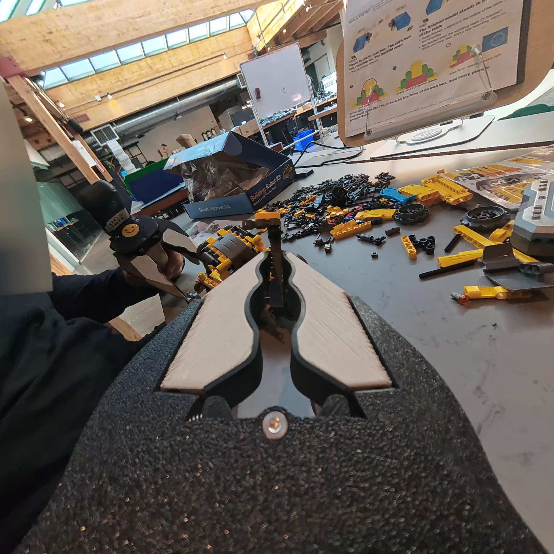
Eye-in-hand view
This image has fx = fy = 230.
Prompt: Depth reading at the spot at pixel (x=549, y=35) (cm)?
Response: approx. 35.1 cm

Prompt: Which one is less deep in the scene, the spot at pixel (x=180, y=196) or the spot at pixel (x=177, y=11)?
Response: the spot at pixel (x=180, y=196)

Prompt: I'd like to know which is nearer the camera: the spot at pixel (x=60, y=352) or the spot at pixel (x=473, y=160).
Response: the spot at pixel (x=60, y=352)

